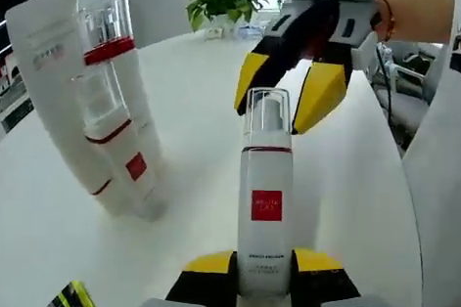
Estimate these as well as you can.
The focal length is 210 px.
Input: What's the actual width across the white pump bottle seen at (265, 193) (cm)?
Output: ~2.7 cm.
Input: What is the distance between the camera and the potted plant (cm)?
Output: ~78.2 cm.
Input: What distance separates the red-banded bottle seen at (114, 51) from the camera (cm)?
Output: ~10.7 cm.
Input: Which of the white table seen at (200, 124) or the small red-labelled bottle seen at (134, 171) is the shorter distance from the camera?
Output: The small red-labelled bottle.
